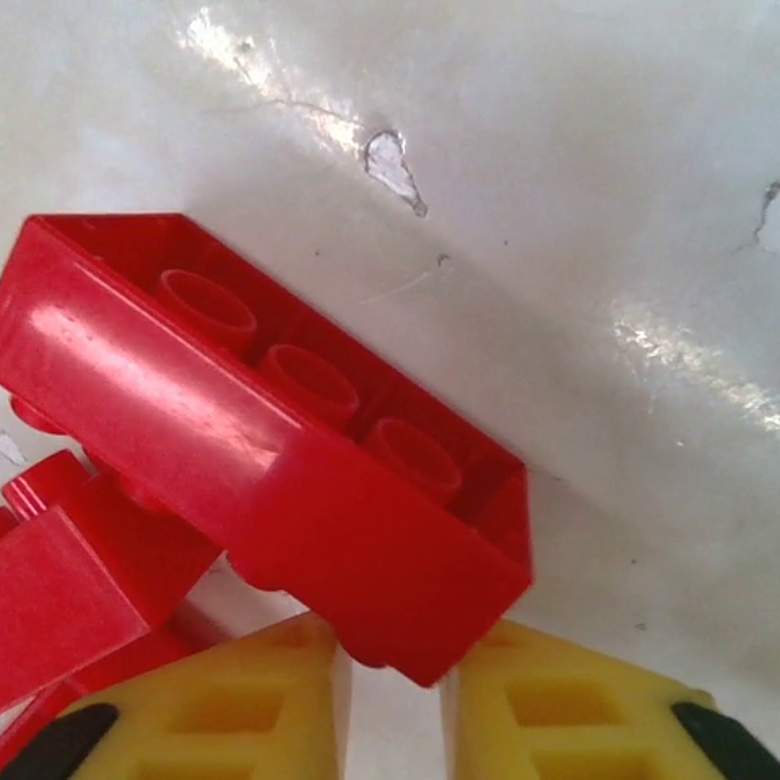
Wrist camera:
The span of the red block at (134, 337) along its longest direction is 2.5 in.
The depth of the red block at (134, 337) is 2.6 in.
